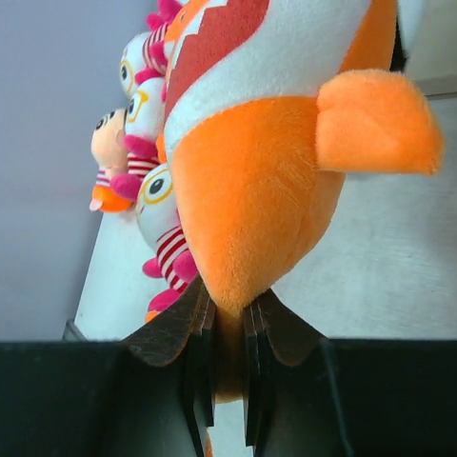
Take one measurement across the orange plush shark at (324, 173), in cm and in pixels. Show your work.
Real size ≈ 7.8 cm
Edge pixels: (178, 207), (443, 146)
Apparent size = sqrt((443 - 178)^2 + (207 - 146)^2) = 272 px
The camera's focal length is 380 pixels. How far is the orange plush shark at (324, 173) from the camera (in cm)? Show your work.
Depth = focal length * real size / apparent size = 380 * 7.8 / 272 = 10.9 cm
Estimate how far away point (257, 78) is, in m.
0.117
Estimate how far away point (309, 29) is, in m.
0.116
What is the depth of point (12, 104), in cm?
66.9
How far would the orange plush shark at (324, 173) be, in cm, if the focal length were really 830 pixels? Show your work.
Depth = focal length * real size / apparent size = 830 * 7.8 / 272 = 23.8 cm
